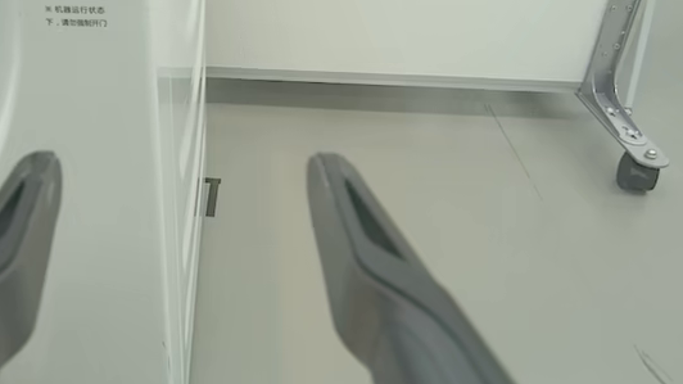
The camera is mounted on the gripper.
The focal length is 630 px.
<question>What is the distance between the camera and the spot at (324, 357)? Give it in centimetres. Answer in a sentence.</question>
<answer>Measured from the camera, the spot at (324, 357) is 64.7 cm away.</answer>
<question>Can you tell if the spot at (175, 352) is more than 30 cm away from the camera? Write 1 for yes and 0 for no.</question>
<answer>1</answer>
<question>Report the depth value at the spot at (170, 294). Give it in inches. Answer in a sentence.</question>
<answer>Seen from the camera, the spot at (170, 294) lies at a depth of 14.9 in.</answer>
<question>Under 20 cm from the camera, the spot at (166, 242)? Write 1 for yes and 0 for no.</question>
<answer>0</answer>
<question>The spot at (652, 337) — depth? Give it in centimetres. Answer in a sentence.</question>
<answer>From the viewpoint of this photo, the spot at (652, 337) is 74.7 cm away.</answer>
